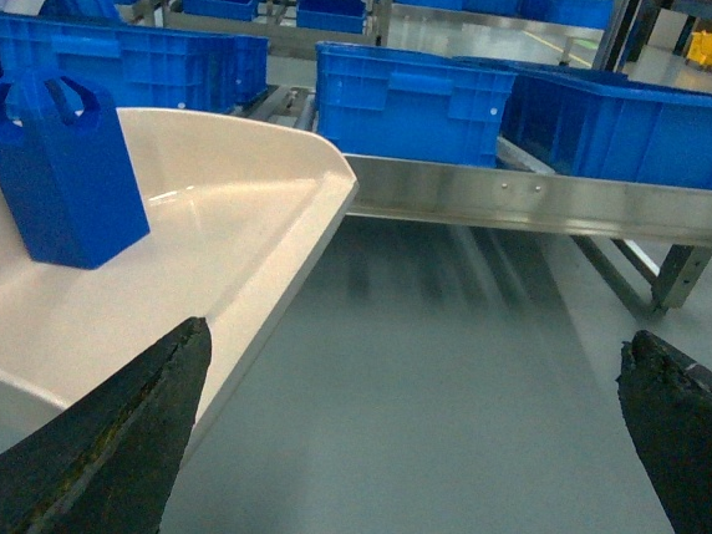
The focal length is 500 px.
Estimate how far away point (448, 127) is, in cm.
81.4
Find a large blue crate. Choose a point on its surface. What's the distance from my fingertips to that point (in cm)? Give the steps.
Where the fingertips would meet: at (396, 357), depth ~ 10.1 cm
Large blue crate: at (387, 103), depth ~ 78.5 cm
Ahead = object depth - fingertip depth = 78.5 - 10.1 = 68.4 cm
Right of the fingertips ~ 4.7 cm
Down from the fingertips ~ -24.4 cm
Total distance = sqrt(ahead**2 + right**2 + down**2) = sqrt(68.4**2 + 4.7**2 + (-24.4)**2) = 72.8 cm
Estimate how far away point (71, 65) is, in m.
0.764
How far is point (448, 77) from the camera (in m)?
0.771
